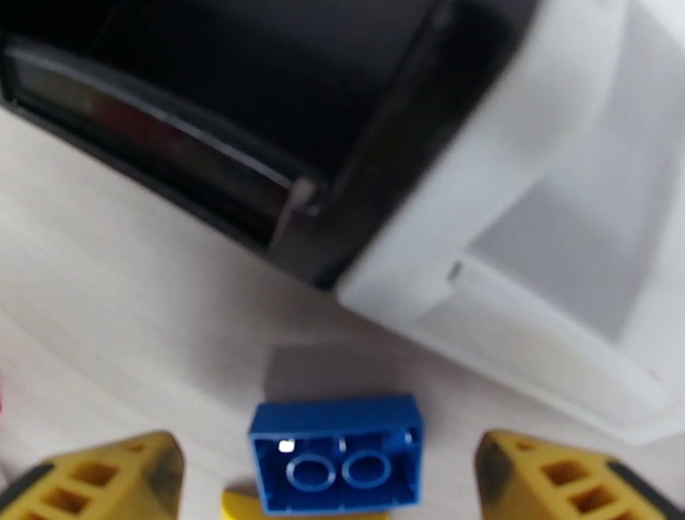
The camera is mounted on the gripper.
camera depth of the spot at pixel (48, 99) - 67 millimetres
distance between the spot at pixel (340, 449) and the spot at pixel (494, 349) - 51 millimetres
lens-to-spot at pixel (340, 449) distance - 99 millimetres
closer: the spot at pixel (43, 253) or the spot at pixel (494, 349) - The spot at pixel (494, 349)
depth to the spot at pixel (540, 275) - 114 millimetres
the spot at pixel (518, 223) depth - 111 millimetres
